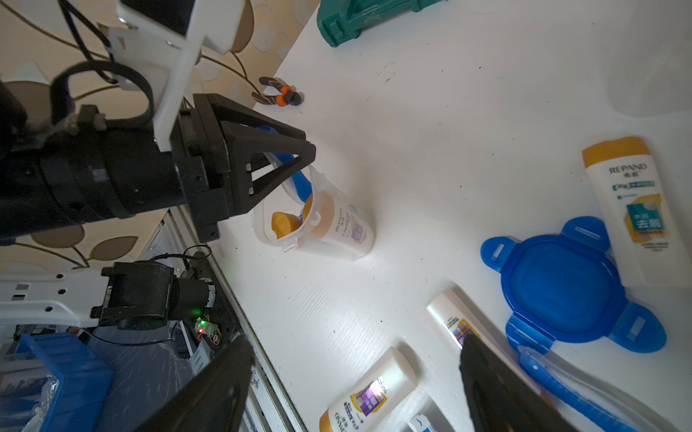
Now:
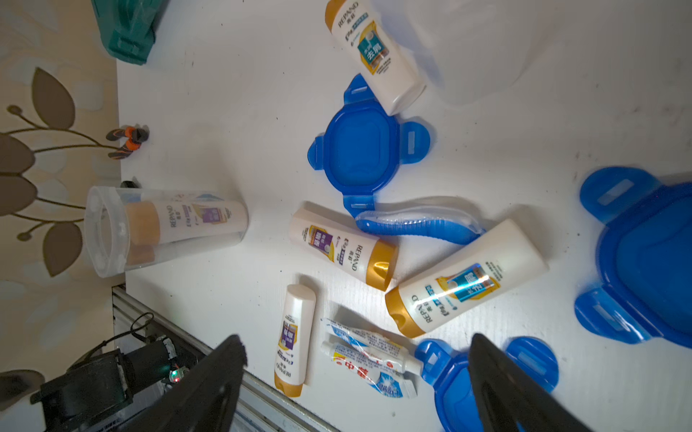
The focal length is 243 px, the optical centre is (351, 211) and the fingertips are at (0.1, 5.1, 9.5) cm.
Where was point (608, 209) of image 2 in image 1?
out of view
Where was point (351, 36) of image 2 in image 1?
[623, 191]
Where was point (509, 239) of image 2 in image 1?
out of view
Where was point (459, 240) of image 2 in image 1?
out of view
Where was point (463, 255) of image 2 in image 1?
out of view
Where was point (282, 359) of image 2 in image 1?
[347, 415]
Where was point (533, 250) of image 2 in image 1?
out of view
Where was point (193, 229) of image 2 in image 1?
[342, 238]
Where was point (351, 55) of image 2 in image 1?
[608, 204]
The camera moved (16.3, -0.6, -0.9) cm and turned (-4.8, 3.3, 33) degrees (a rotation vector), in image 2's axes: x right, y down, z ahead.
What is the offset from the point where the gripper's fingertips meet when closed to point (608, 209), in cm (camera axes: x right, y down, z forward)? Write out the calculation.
Same point in image 1: out of view, so can't triangulate
Estimated depth ≈ 15.2 cm
Right of the camera = (x - centre x) * depth / focal length = (608 - 351) * 15.2 / 243 = 16.1 cm
Down from the camera = (y - centre y) * depth / focal length = (209 - 211) * 15.2 / 243 = -0.1 cm
From the fingertips = (right, down, depth) - fingertips = (16.1, -0.1, 15.2) - (0.1, 5.1, 9.5) = (16.0, -5.2, 5.7) cm
Is that point where the fingertips would close? no
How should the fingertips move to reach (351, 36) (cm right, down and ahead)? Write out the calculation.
Same point in image 1: (623, 191)
Lens distortion: small
With the camera's turn undone = (623, 191) rotated by (4.8, -3.3, -33) degrees = (545, 34)
Disparity in x = 545 - 351 = 194 px
Pixels from centre = 545 - 351 = 194 px
Depth = (focal length * move right - pixels from centre * move ahead) / disparity = (243 * 16.3 - 194 * (-0.9)) / 194 = (3960.9 - (-174.6)) / 194 = 4135.5 / 194 = 21.3 cm
Right of the camera ≈ 0.0 cm
Down from the camera ≈ -14.3 cm
From the fingertips = (right, down, depth) - fingertips = (0.0, -14.3, 21.3) - (0.1, 5.1, 9.5) = (-0.1, -19.4, 11.8) cm
Is that point where the fingertips would close? no
